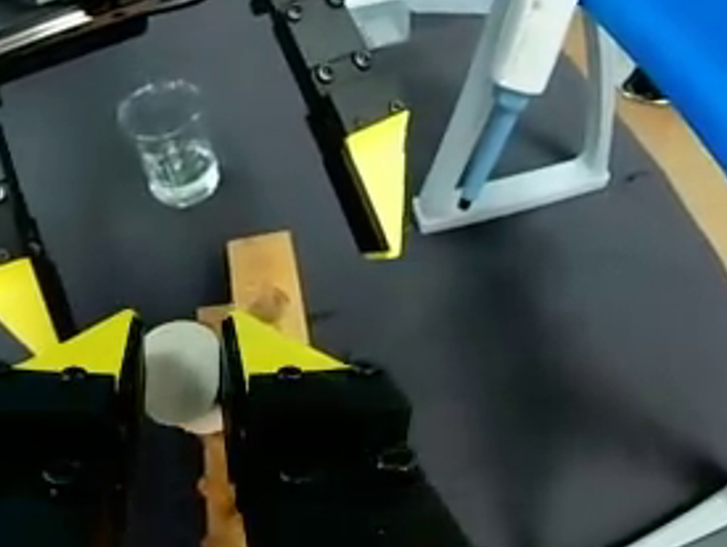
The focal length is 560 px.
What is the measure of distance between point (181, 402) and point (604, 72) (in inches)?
13.13

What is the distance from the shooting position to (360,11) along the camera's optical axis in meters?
0.494

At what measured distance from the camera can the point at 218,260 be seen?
400 millimetres

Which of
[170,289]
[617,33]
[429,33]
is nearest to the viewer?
[617,33]

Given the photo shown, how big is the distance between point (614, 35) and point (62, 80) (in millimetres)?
552

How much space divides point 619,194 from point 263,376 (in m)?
0.406

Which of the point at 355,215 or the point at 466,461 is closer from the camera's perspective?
the point at 355,215

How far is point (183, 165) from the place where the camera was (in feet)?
1.278

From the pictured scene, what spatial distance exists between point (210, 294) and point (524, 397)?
0.226 metres

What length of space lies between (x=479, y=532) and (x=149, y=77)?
1.671 feet

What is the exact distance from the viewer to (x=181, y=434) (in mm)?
329

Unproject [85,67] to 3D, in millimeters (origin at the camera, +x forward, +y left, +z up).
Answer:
(533, 306, 225)

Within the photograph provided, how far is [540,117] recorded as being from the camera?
18.63 inches

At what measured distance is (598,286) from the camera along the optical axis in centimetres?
38.1

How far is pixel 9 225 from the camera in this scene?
0.381 ft

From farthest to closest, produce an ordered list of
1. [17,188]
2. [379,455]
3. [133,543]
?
[133,543]
[17,188]
[379,455]

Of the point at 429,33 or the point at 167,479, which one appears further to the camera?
the point at 429,33

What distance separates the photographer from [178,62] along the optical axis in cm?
53.2

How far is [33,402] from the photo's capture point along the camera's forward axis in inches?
2.87

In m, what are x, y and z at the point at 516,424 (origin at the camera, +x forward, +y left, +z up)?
(0.333, -0.099, -0.097)

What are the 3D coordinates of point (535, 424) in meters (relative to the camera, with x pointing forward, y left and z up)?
(0.332, -0.111, -0.098)

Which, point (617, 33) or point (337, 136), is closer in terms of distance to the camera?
point (337, 136)

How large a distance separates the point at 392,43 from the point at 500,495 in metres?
0.430
